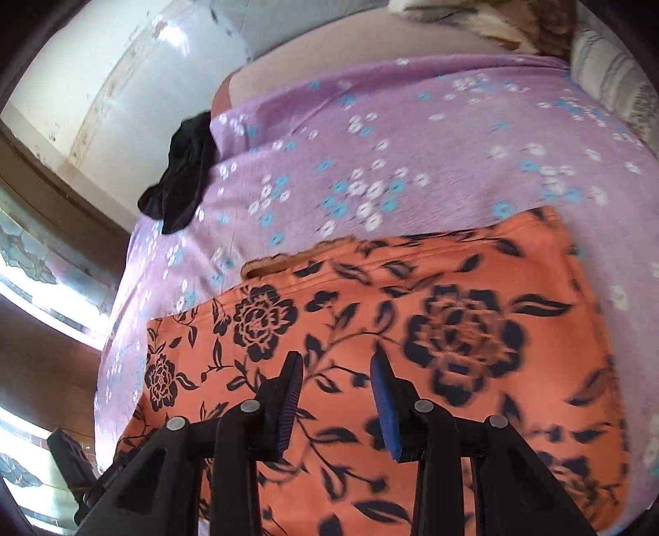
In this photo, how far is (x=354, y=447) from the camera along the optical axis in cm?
14.5

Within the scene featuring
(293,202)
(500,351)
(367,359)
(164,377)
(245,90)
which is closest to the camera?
(500,351)

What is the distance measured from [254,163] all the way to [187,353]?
37.4 centimetres

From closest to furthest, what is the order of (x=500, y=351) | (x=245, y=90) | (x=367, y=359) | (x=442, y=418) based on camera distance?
(x=442, y=418)
(x=500, y=351)
(x=367, y=359)
(x=245, y=90)

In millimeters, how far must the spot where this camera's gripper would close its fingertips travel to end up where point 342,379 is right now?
50

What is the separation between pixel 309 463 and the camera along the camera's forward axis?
0.492 ft

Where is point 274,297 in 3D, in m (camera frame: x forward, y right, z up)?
(0.233, -0.055, -0.008)

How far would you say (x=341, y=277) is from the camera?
0.211m

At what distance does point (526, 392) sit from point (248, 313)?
23.9cm

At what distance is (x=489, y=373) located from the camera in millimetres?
123

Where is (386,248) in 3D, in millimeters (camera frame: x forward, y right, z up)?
(206, 43, 35)

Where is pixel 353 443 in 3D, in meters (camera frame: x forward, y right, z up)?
(0.146, 0.013, -0.102)

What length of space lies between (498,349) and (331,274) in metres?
0.144

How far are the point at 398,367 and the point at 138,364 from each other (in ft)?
1.483

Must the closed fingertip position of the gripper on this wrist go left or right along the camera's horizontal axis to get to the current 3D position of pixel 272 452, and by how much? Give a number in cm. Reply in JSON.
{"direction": "left", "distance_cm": 1.9}

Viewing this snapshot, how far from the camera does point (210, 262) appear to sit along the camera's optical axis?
363 millimetres

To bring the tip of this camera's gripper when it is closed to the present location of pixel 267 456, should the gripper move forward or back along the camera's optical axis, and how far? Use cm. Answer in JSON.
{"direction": "back", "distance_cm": 6.7}

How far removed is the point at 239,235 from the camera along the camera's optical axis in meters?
0.361

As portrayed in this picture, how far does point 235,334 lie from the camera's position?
236 millimetres

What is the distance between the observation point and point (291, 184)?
14.02 inches

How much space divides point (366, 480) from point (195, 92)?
1.998m

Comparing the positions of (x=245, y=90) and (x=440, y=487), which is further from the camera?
(x=245, y=90)

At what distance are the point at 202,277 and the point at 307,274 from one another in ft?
0.722

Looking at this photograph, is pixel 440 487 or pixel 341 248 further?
pixel 341 248

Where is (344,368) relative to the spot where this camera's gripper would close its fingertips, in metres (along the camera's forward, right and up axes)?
(0.045, 0.006, -0.019)

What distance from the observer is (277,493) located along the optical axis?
0.146m
